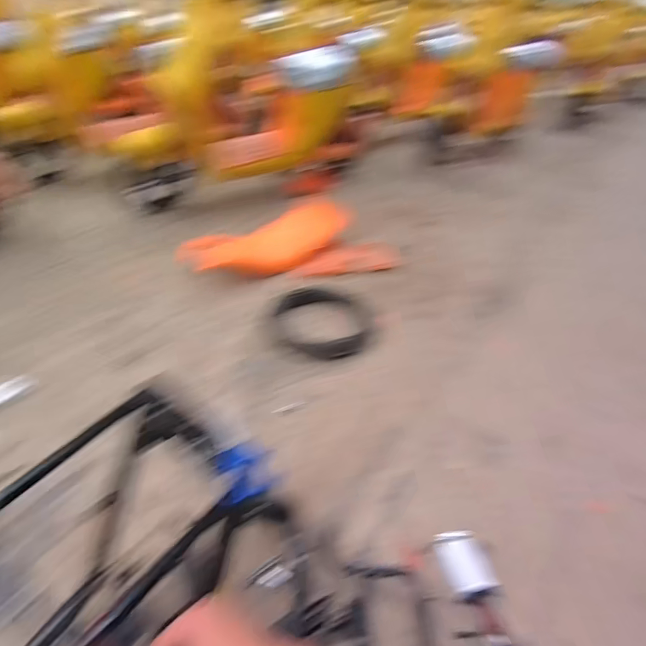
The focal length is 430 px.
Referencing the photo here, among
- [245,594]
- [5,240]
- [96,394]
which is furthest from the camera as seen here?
[5,240]

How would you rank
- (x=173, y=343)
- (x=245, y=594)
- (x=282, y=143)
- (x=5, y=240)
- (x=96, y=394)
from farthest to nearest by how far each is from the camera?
(x=282, y=143), (x=5, y=240), (x=173, y=343), (x=96, y=394), (x=245, y=594)

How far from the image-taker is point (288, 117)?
2.349 m

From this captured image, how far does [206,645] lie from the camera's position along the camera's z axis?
38.7cm

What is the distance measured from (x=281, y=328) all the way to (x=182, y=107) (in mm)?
1428

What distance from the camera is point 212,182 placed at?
7.380 feet

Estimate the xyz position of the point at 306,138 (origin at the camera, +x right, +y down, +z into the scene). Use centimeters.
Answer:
(-9.0, -102.7, 239.4)

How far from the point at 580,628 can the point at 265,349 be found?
974mm

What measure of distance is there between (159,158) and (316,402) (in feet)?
5.053

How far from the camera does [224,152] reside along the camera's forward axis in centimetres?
221.1

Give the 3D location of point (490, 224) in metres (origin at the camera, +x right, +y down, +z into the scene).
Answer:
(0.877, -0.514, 2.253)

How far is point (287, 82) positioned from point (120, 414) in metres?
2.184

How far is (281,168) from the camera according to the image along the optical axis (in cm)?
239.8

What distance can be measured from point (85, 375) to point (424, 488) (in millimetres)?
988

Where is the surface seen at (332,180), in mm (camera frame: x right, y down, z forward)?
(56, -831, 2520)

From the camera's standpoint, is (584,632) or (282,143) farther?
(282,143)

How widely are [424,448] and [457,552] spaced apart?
28.9cm

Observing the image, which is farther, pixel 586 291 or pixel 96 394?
pixel 586 291

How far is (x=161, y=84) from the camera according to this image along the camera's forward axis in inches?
82.19

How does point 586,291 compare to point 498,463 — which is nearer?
point 498,463

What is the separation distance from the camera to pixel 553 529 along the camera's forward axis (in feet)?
3.023

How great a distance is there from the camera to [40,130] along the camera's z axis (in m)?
2.003

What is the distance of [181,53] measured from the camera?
2.089 m
